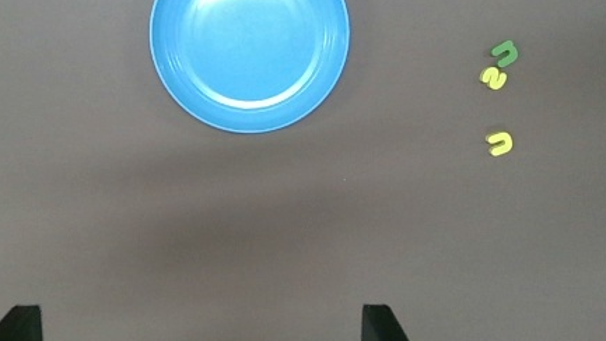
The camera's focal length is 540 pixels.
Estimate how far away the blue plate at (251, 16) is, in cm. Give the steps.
Physical span ~ 19.7 cm
Edge pixels: (150, 32), (349, 32)
Span in pixels = 349 - 150 = 199 px
Distance from the camera = focal length * physical span / span in pixels = 540 * 19.7 / 199 = 53.5 cm
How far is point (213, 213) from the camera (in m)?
0.591
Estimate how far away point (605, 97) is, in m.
0.578
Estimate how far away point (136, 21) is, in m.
0.556
